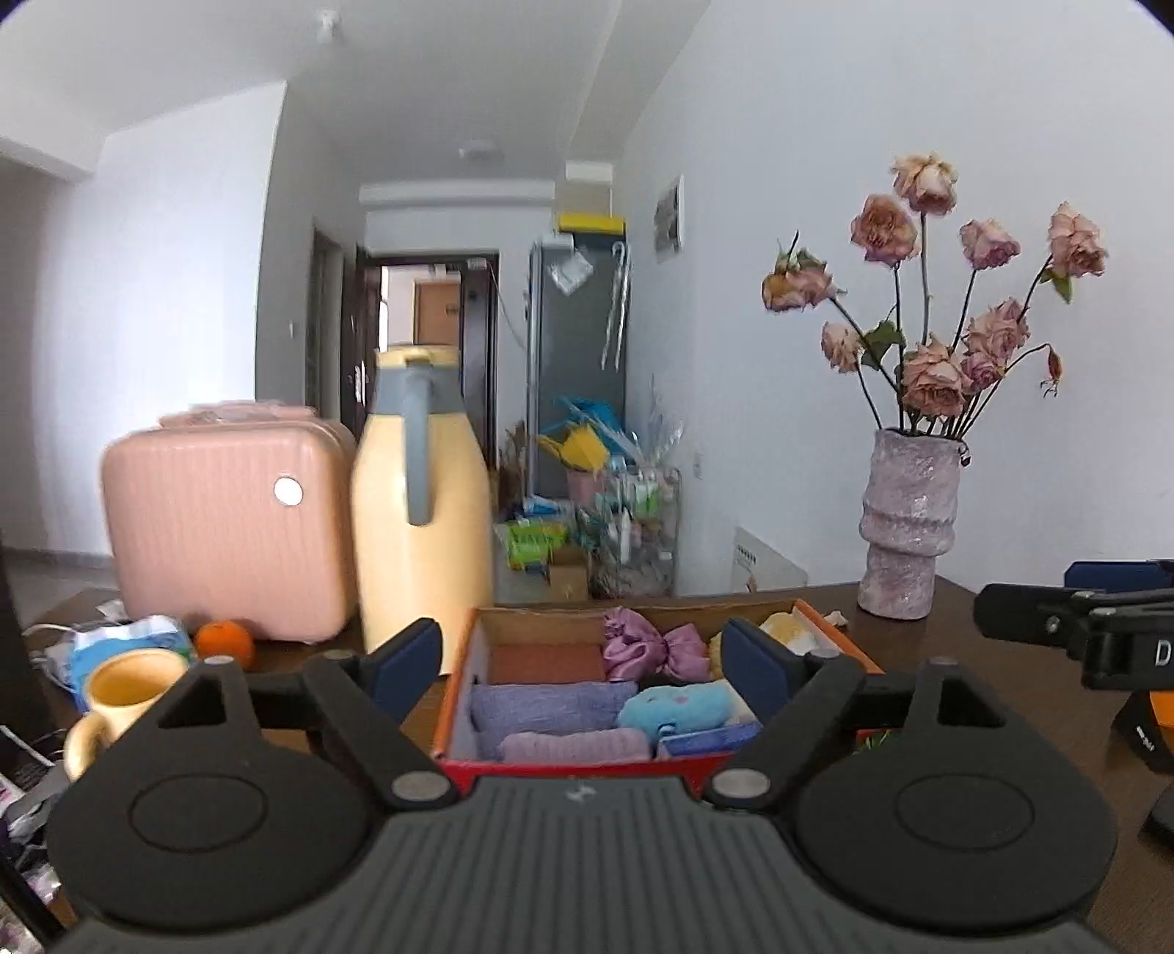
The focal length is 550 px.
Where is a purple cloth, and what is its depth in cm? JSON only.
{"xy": [637, 650], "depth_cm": 44.8}
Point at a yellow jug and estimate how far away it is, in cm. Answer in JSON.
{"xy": [422, 478], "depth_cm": 42.4}
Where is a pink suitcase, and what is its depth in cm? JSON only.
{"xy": [230, 501], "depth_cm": 46.0}
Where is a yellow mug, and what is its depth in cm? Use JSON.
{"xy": [136, 684], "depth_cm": 30.1}
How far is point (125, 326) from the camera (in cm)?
206.4
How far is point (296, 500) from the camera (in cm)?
47.6
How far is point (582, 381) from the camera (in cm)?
305.2
